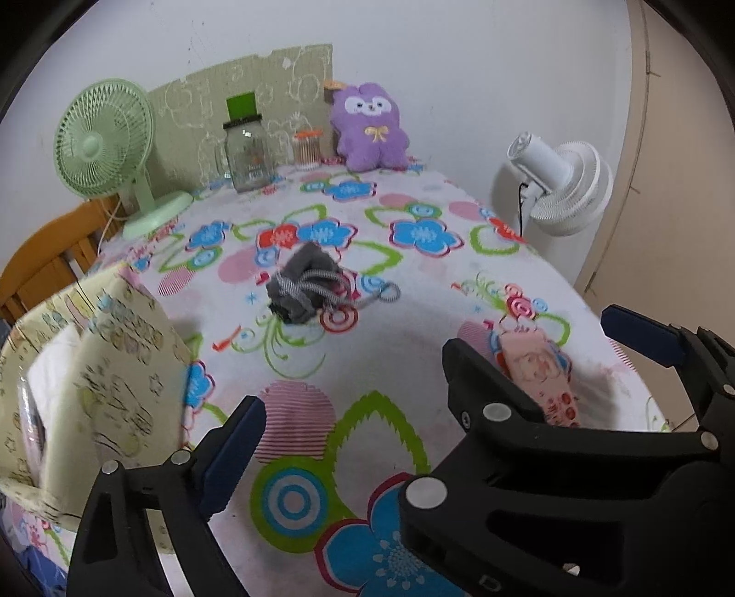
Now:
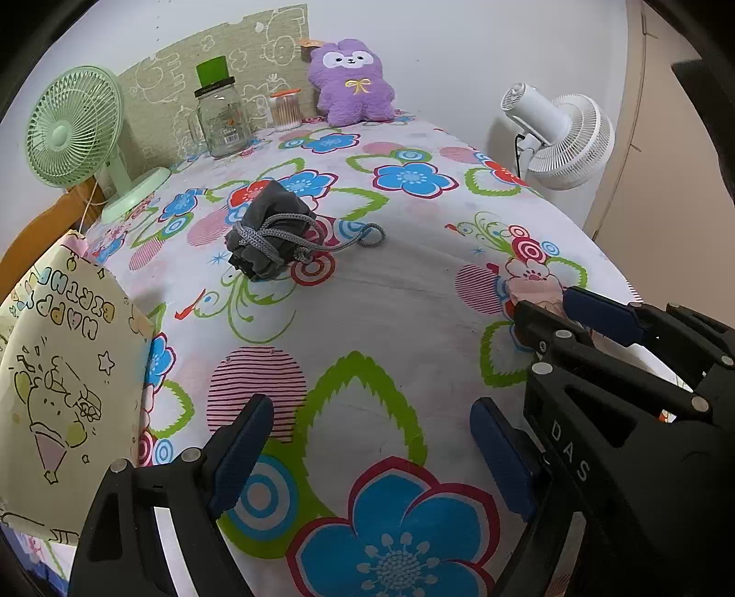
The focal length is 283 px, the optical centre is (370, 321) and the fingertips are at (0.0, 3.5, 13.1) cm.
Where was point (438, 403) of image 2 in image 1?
[439, 434]
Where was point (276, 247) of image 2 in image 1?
[310, 298]
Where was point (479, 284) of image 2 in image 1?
[476, 338]
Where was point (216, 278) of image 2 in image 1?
[250, 317]
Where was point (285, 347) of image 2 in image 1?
[317, 384]
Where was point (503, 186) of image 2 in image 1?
[503, 245]
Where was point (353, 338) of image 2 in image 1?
[373, 380]
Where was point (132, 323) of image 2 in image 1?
[176, 350]
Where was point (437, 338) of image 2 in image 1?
[439, 383]
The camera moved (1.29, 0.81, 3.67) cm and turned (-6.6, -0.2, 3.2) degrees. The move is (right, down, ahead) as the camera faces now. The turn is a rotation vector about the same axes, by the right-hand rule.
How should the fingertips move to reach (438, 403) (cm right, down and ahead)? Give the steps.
Match in image 1: (439, 434)
Lens distortion: too large to triangulate
Estimated depth: about 12.1 cm
Right of the camera: about 3.1 cm
Down from the camera: about 3.7 cm
From the fingertips = (right, down, depth) - fingertips = (3.1, 3.7, 12.1) - (0.0, 3.5, 13.1) = (3.1, 0.2, -1.0) cm
Between the fingers? maybe
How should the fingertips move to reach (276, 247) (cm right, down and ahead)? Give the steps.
Match in image 1: (310, 298)
Lens distortion: too large to triangulate
Estimated depth: about 15.9 cm
Right of the camera: about -5.6 cm
Down from the camera: about -4.4 cm
From the fingertips = (right, down, depth) - fingertips = (-5.6, -4.4, 15.9) - (0.0, 3.5, 13.1) = (-5.6, -7.9, 2.8) cm
Between the fingers? no
